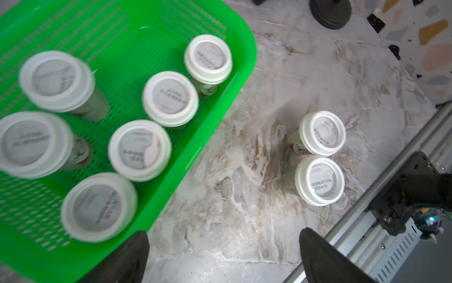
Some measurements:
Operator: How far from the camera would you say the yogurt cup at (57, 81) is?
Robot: I'd say 7.8 inches.
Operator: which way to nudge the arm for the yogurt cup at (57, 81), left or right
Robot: The yogurt cup at (57, 81)? left.
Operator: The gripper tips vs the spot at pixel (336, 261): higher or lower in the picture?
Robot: The gripper tips are higher in the picture.
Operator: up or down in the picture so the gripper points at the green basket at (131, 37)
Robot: The answer is up.
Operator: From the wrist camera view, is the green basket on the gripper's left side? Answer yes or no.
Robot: yes
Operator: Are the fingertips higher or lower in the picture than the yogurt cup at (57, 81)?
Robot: In the picture, the fingertips appear lower than the yogurt cup at (57, 81).
